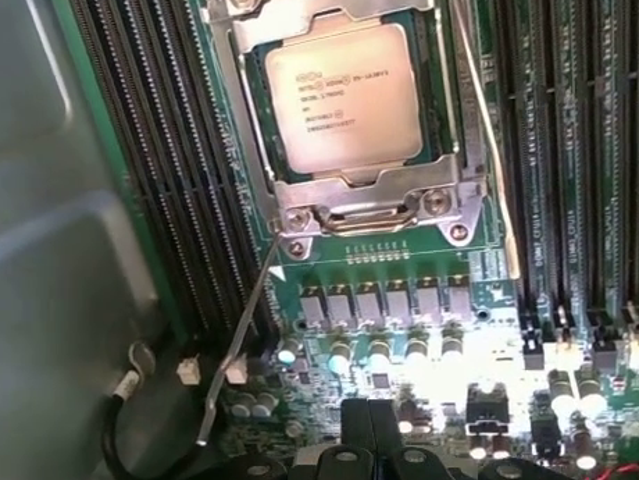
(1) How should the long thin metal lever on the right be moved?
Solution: Slowly and gently, by its free end
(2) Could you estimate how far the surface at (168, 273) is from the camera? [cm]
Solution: 20.9
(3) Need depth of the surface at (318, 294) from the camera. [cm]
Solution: 19.5
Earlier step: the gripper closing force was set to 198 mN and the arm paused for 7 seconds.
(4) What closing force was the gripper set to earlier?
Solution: The gripper closing force was set to 198 mN.
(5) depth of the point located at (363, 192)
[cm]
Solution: 17.1
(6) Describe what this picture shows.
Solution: A green computer motherboard with a processor sitting in a metal frame, seen from above with dark gripper fingers at the bottom edge.
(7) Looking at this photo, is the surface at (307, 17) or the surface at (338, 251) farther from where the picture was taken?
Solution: surface at (338, 251)
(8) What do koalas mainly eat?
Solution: Eucalyptus leaves
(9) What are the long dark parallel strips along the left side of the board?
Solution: They are memory slots.
